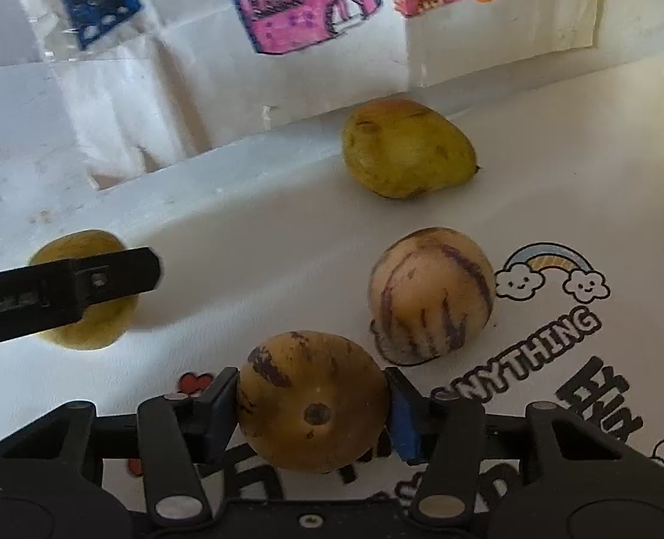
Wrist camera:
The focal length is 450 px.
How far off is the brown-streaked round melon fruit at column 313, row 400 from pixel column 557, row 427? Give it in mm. 61
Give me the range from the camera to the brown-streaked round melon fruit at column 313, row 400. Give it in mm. 113
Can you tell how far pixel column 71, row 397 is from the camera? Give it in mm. 188
